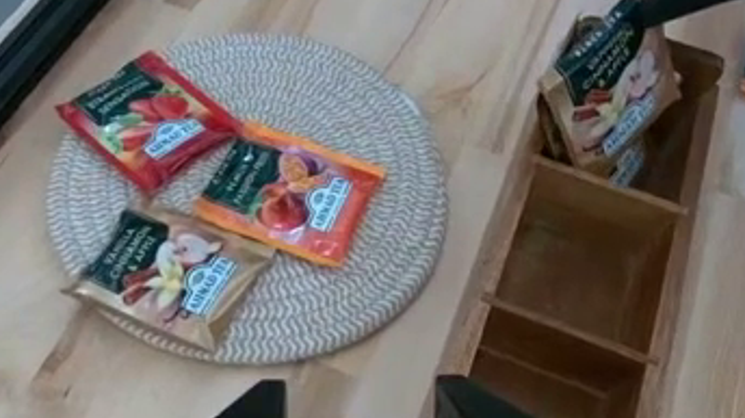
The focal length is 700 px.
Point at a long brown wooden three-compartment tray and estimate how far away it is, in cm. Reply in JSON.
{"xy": [607, 226], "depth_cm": 32.6}
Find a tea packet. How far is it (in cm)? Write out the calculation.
Pixel: (174, 271)
Edge pixels: (107, 245), (241, 301)
Apparent size = sqrt((241 - 107)^2 + (301 - 245)^2) = 145 px
Actual size: about 6.9 cm
Depth = focal length * actual size / apparent size = 700 * 6.9 / 145 = 33.3 cm
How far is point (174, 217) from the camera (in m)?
0.339
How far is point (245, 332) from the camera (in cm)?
31.4
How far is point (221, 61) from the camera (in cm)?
39.0
